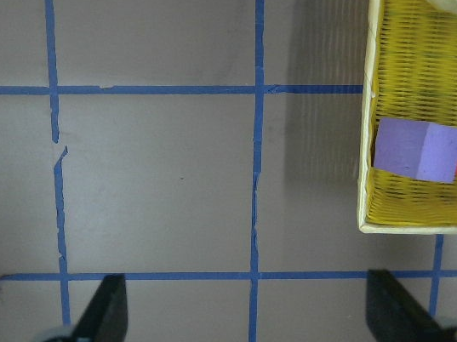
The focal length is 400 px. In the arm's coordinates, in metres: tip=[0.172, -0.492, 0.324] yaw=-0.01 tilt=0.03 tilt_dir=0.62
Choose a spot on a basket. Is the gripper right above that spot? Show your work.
Basket: pixel (425, 53)
Spot straight below the gripper: (221, 163)
Gap right in the image ≈ 0.240 m
Gap up in the image ≈ 0.125 m
Image right, in the arm's axes = (cos(yaw), sin(yaw)) = (cos(-0.01), sin(-0.01)) = (1.000, -0.010)
Image up, in the arm's axes = (-sin(yaw), cos(yaw)) = (0.010, 1.000)
Move = gap right × image right + gap up × image up = 0.240 × (1.000, -0.010) + 0.125 × (0.010, 1.000) = (0.241, 0.123) m
Target = tip + move = (0.172, -0.492) + (0.241, 0.123) = (0.413, -0.369) m
Length of the move = √(0.241² + 0.123²) = 0.271 m
Lined up (within 0.02 m)? 0.271 ≥ 0.02, so no
